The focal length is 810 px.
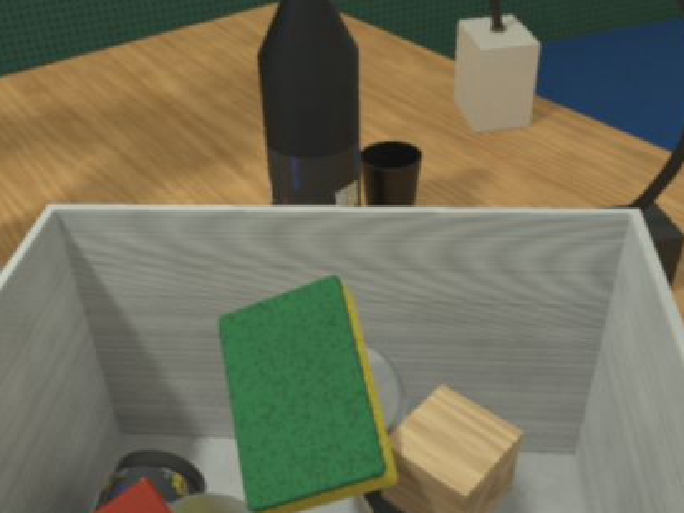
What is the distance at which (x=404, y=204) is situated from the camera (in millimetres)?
862

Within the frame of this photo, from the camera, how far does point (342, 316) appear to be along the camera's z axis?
0.43m

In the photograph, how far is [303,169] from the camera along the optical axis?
2.382ft

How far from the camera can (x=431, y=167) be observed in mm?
1020

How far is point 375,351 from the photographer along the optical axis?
51.3 centimetres

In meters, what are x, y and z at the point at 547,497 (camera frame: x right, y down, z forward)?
(0.152, 0.179, 0.592)

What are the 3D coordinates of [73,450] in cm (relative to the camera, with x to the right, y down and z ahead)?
(-19.3, 14.0, 56.1)

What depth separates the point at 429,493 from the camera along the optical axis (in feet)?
1.35

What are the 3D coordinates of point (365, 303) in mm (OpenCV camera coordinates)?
(16, 33, 558)

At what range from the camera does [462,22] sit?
1105 millimetres

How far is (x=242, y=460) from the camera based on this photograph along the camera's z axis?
0.41 m

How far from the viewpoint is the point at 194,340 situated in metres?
0.59
